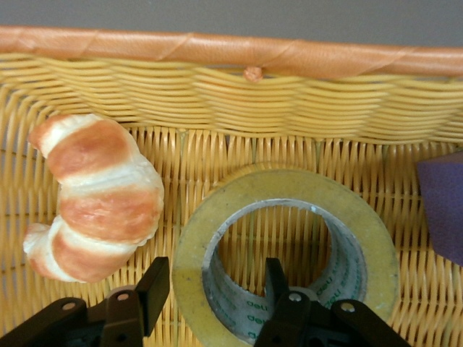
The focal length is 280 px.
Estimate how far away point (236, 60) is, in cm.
12.2
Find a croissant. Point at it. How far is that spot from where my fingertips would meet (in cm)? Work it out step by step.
Where the fingertips would meet: pixel (216, 282), depth: about 16.4 cm
Croissant: pixel (94, 196), depth: about 13.9 cm
Ahead = object depth - fingertip depth = 13.9 - 16.4 = -2.5 cm
Right of the fingertips: about -5.9 cm
Down from the fingertips: about -5.2 cm
Total distance = sqrt(ahead^2 + right^2 + down^2) = sqrt((-2.5)^2 + (-5.9)^2 + (-5.2)^2) = 8.3 cm
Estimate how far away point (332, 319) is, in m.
0.106
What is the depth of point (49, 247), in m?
0.155
